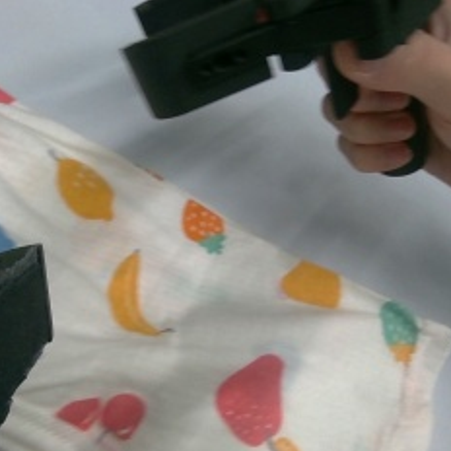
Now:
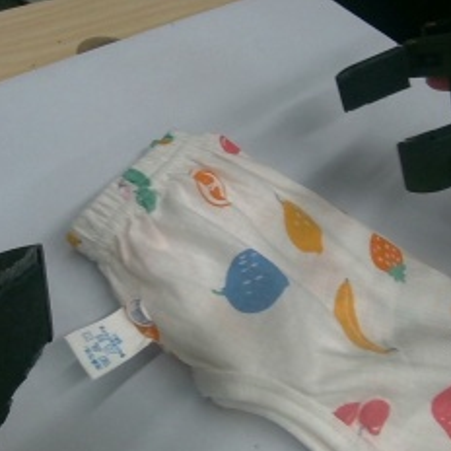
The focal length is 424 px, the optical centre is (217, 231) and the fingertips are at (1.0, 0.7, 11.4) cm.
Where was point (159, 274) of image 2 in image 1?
out of view
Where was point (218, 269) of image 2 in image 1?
out of view
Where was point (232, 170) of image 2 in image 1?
out of view
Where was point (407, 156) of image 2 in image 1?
[138, 66]
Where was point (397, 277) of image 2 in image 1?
[212, 248]
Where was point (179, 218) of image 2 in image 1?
out of view
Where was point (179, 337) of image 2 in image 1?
out of view
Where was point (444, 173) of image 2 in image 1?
[185, 89]
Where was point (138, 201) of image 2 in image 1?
out of view
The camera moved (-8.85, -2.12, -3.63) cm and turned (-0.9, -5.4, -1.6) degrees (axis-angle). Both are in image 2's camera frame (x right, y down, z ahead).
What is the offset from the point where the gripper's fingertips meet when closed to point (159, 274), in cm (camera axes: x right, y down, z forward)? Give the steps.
Same point in image 1: out of view, so can't triangulate
Depth ≈ 18.4 cm
Right of the camera = (x − centre x) × depth / focal length = (159 − 217) × 18.4 / 424 = -2.5 cm
Down from the camera = (y − centre y) × depth / focal length = (274 − 231) × 18.4 / 424 = 1.9 cm
Offset = (right, down, depth) − fingertips = (-2.5, 1.9, 18.4) − (1.0, 0.7, 11.4) = (-3.5, 1.2, 7.0) cm
Between the fingers? no
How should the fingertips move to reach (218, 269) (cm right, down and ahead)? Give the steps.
Same point in image 1: out of view, so can't triangulate
Depth ≈ 18.9 cm
Right of the camera = (x − centre x) × depth / focal length = (218 − 217) × 18.9 / 424 = 0.0 cm
Down from the camera = (y − centre y) × depth / focal length = (269 − 231) × 18.9 / 424 = 1.7 cm
Offset = (right, down, depth) − fingertips = (0.0, 1.7, 18.9) − (1.0, 0.7, 11.4) = (-1.0, 1.0, 7.5) cm
Between the fingers? no
